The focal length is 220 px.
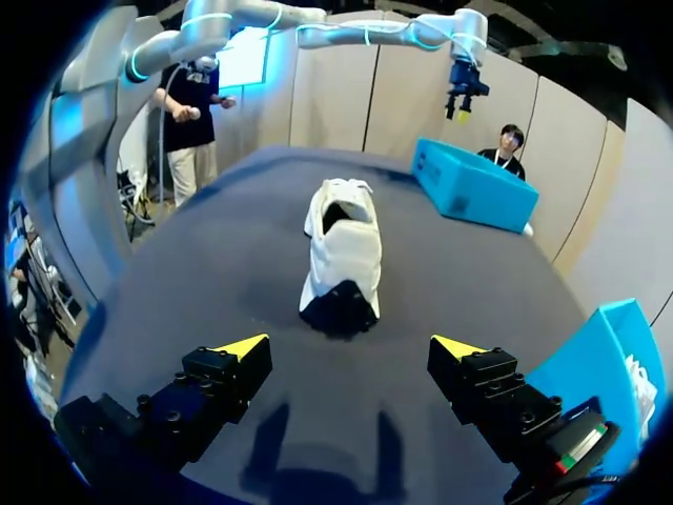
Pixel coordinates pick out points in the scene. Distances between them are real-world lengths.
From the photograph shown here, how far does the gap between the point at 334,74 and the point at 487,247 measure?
5.675 feet

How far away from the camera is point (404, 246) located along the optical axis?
382 mm

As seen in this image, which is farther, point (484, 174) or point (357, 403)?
point (484, 174)

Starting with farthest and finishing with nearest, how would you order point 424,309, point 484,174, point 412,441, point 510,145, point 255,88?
point 255,88 → point 510,145 → point 484,174 → point 424,309 → point 412,441

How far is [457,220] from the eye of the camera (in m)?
0.503

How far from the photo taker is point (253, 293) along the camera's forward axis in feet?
0.855

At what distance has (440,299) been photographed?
11.49 inches

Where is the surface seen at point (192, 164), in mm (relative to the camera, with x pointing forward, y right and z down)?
(1025, -980, -584)

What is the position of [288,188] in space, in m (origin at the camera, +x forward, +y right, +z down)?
(0.517, -0.155, -0.174)

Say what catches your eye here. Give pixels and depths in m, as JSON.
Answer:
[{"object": "shoe", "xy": [338, 251], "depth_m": 0.187}]

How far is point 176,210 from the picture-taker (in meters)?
0.396

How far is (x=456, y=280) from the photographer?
329 mm

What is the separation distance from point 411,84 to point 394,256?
1688mm

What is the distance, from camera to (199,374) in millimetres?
63

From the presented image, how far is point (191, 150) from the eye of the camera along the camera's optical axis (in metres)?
0.969

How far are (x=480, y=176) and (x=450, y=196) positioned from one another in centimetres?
9.1

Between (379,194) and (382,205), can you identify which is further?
(379,194)

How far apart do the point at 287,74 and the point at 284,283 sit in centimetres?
208.1
